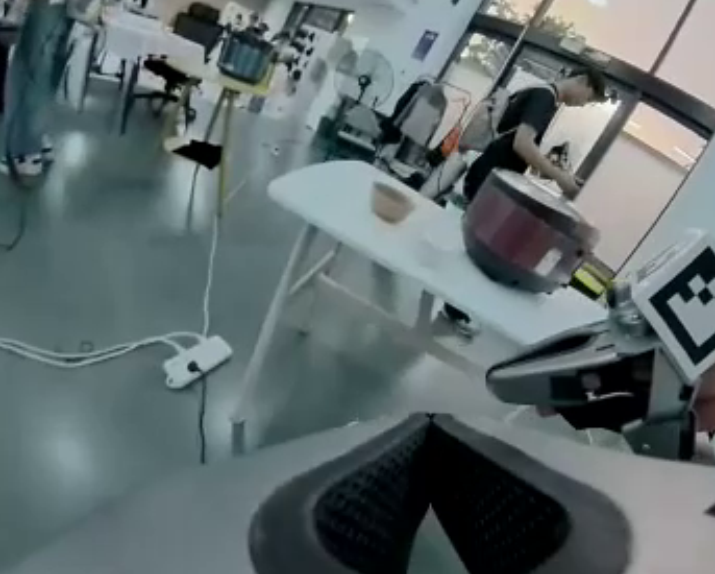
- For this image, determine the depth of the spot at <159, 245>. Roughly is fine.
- 1.39 m, roughly.
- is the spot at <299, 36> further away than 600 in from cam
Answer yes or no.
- No.
